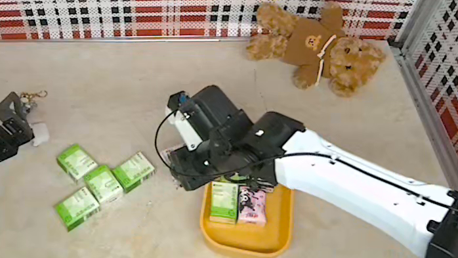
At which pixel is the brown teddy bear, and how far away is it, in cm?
(319, 50), 111.3 cm
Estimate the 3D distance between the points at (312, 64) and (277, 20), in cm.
13.3
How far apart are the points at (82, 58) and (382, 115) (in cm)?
72.7
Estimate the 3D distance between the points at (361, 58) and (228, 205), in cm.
46.3
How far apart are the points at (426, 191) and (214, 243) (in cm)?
43.4
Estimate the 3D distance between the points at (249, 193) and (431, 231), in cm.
49.0
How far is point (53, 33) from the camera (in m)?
1.283
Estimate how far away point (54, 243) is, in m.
0.915
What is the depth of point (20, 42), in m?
1.268
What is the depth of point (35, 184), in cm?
98.3
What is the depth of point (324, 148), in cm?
56.0
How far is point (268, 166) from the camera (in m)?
0.578
